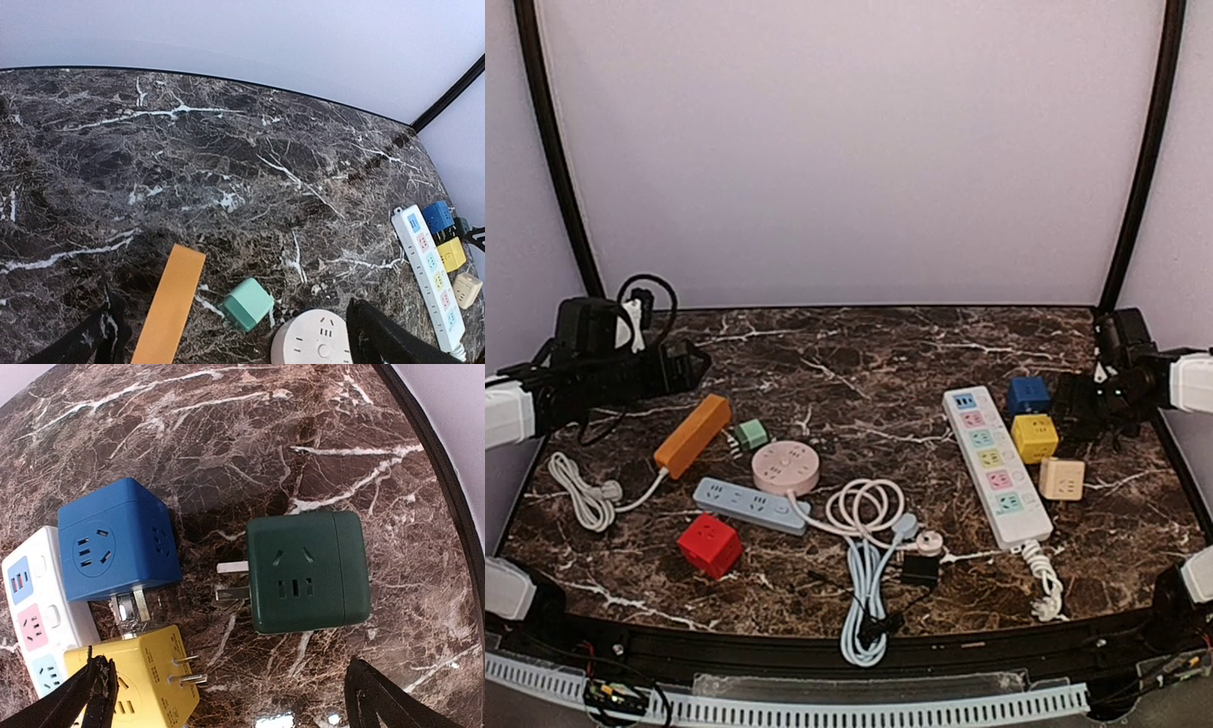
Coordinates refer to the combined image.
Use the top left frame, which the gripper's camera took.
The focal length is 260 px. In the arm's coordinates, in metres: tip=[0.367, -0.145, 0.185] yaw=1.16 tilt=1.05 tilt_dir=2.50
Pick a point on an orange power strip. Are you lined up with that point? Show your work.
Orange power strip: pixel (171, 303)
Where the gripper would land if lowered vertically: (186, 327)
Offset right in the image ≈ -0.014 m
Offset up in the image ≈ 0.020 m
Image right, in the arm's axes = (cos(yaw), sin(yaw)) = (cos(1.16), sin(1.16)) = (0.399, 0.917)
Image up, in the arm's axes = (-sin(yaw), cos(yaw)) = (-0.917, 0.399)
Move = offset right * image right + offset up * image up = -0.014 * (0.399, 0.917) + 0.020 * (-0.917, 0.399) = (-0.024, -0.005) m
New position = tip + move = (0.367, -0.145) + (-0.024, -0.005) = (0.343, -0.150) m
Distance to move = sqrt((-0.024)^2 + (-0.005)^2) = 0.025 m
Lined up (within 0.02 m)? 0.025 >= 0.02, so no
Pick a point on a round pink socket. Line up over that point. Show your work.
Round pink socket: pixel (322, 343)
Where the gripper would land if lowered vertically: (186, 327)
Offset right in the image ≈ 0.148 m
Offset up in the image ≈ -0.022 m
Image right, in the arm's axes = (cos(yaw), sin(yaw)) = (cos(1.16), sin(1.16)) = (0.399, 0.917)
Image up, in the arm's axes = (-sin(yaw), cos(yaw)) = (-0.917, 0.399)
Move = offset right * image right + offset up * image up = 0.148 * (0.399, 0.917) + (-0.022) * (-0.917, 0.399) = (0.079, 0.127) m
New position = tip + move = (0.367, -0.145) + (0.079, 0.127) = (0.446, -0.018) m
Distance to move = sqrt(0.079^2 + 0.127^2) = 0.150 m
Lined up already (within 0.02 m)? 0.150 >= 0.02, so no
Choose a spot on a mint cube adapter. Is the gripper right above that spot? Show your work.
Mint cube adapter: pixel (248, 303)
Where the gripper would land if lowered vertically: (186, 327)
Offset right in the image ≈ 0.066 m
Offset up in the image ≈ 0.027 m
Image right, in the arm's axes = (cos(yaw), sin(yaw)) = (cos(1.16), sin(1.16)) = (0.399, 0.917)
Image up, in the arm's axes = (-sin(yaw), cos(yaw)) = (-0.917, 0.399)
Move = offset right * image right + offset up * image up = 0.066 * (0.399, 0.917) + 0.027 * (-0.917, 0.399) = (0.002, 0.071) m
New position = tip + move = (0.367, -0.145) + (0.002, 0.071) = (0.369, -0.074) m
Distance to move = sqrt(0.002^2 + 0.071^2) = 0.071 m
Lined up (within 0.02 m)? 0.071 >= 0.02, so no
